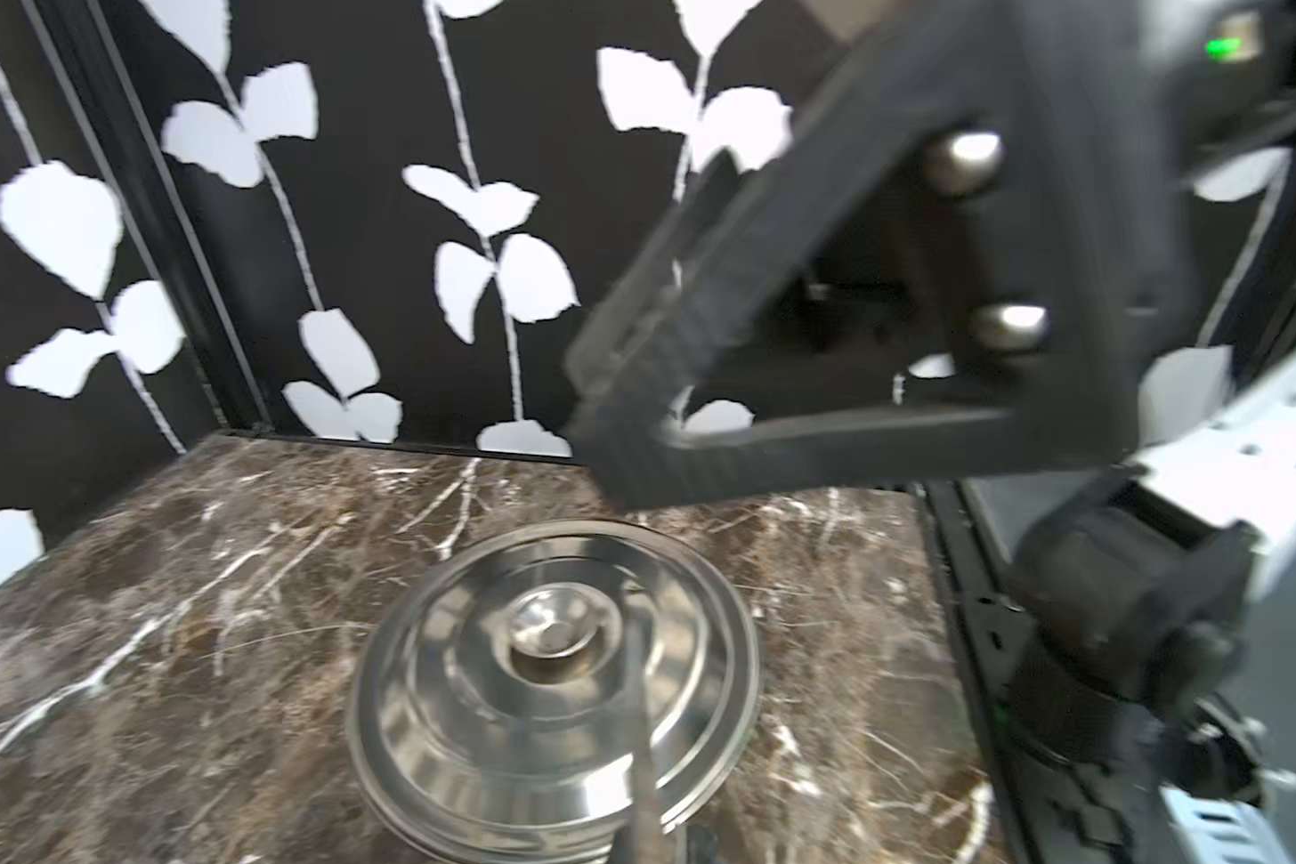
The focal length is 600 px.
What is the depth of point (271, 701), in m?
0.376
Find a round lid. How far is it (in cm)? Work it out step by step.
Location: (488, 721)
Opposite edges: (361, 781), (744, 609)
Span in the image = √((744 − 361)² + (781 − 609)²) = 420 px
Actual span ≈ 25.5 cm
Distance from the camera = focal length × actual span / span in the image = 600 × 25.5 / 420 = 36.4 cm
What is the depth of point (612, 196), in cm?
52.2
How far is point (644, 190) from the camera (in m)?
0.516
